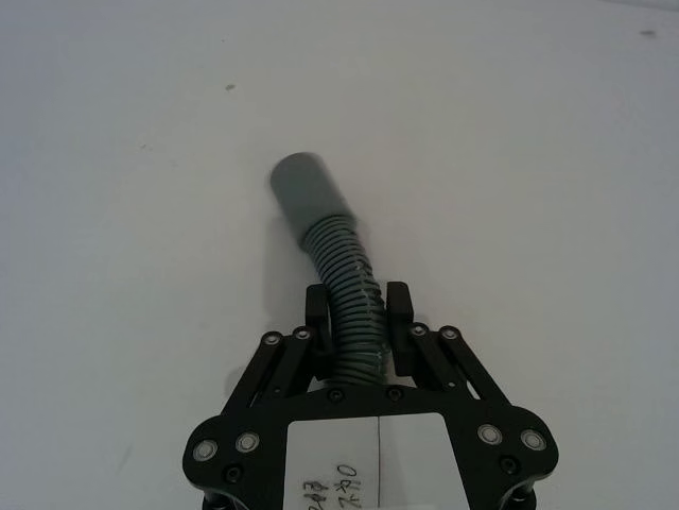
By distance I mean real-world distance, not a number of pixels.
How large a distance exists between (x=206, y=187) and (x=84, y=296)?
7.5 cm

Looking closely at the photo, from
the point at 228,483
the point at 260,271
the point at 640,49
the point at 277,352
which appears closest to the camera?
the point at 228,483

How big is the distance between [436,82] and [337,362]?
174mm

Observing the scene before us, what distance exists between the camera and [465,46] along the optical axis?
25.4 centimetres

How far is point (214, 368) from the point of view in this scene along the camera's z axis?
0.563ft

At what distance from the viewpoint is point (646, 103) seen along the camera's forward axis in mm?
232

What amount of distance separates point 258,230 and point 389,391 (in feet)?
0.36

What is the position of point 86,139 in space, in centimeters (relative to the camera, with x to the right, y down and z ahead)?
(-13.9, -6.3, 22.5)

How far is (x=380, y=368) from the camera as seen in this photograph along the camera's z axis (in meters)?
0.16

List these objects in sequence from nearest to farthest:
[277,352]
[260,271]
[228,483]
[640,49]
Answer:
[228,483]
[277,352]
[260,271]
[640,49]

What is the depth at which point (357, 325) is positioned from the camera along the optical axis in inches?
6.32

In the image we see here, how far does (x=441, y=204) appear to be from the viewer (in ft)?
0.67

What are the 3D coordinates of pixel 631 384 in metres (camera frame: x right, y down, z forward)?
(0.117, 0.052, 0.166)

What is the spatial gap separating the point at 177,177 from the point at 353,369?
0.439ft

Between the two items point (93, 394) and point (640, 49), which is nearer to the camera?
point (93, 394)

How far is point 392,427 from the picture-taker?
0.11 meters

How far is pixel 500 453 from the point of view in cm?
10.2

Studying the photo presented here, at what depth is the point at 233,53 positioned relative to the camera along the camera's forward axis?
253 millimetres

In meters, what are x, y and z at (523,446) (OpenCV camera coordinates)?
(0.046, 0.048, 0.104)

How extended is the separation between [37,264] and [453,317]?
192 mm

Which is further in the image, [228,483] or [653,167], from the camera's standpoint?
[653,167]

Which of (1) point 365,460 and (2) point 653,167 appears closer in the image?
(1) point 365,460

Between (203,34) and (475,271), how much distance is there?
22.1cm
